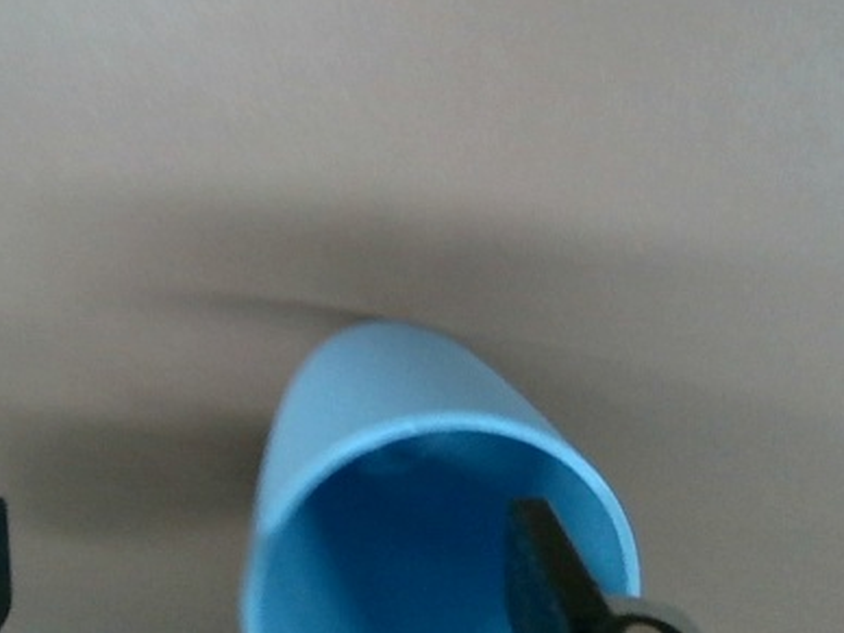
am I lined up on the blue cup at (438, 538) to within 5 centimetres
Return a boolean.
false
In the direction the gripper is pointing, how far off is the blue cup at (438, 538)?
about 7.4 centimetres
